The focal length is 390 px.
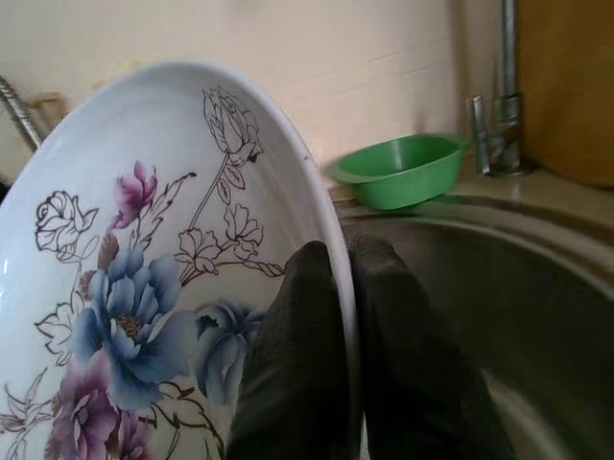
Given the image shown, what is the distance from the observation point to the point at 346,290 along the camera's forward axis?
72 mm

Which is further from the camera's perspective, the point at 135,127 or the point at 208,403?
the point at 135,127

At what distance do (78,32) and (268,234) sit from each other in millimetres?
446

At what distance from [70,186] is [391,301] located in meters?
0.156

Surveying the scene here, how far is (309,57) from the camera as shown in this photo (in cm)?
44.6

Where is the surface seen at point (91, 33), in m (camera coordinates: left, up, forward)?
(0.238, 0.213, 0.427)

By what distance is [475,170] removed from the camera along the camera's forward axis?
0.426m

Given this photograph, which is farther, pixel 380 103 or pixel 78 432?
pixel 380 103

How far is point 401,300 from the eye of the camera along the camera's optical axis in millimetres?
64

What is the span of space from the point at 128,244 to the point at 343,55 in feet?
1.221

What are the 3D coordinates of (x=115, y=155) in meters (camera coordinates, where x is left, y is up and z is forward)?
(0.078, 0.029, 0.158)

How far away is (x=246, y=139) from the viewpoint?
12.3 centimetres

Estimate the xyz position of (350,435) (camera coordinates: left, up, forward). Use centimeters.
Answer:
(-0.8, -3.6, 6.6)

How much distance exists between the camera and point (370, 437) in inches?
2.59

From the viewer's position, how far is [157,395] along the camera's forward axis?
0.434 ft

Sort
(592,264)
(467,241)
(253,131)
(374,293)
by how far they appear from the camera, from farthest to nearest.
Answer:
(467,241) → (592,264) → (253,131) → (374,293)

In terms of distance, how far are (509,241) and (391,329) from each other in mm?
288

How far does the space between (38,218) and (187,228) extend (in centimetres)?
7.7

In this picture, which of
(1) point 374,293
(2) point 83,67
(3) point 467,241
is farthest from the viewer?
(2) point 83,67

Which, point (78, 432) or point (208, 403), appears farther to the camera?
point (78, 432)

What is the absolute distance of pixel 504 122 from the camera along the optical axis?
377mm

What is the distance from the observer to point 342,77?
0.455 m

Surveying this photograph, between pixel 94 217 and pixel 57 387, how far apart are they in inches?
2.74
